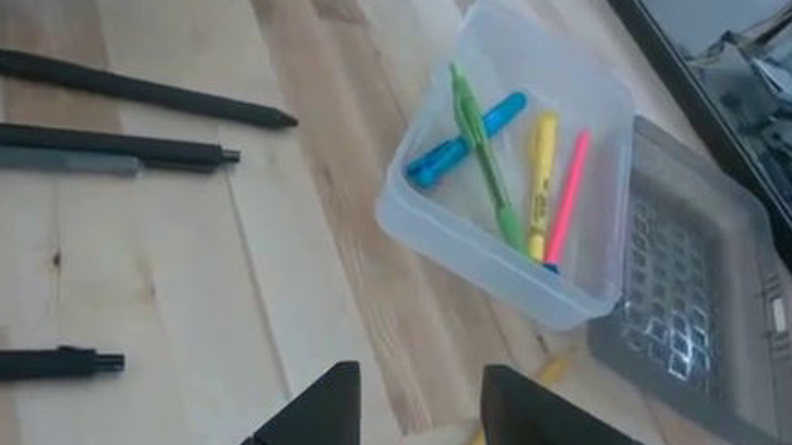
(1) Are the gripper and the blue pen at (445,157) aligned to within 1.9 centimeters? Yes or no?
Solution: No.
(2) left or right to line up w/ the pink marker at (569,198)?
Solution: right
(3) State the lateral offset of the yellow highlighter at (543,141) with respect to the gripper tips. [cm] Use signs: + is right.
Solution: 10.4
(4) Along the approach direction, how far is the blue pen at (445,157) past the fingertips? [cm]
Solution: 24.1
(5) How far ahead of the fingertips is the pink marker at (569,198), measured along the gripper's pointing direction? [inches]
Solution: 10.8
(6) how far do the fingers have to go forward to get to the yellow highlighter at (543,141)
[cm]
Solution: 30.2
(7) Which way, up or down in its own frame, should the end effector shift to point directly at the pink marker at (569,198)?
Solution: down
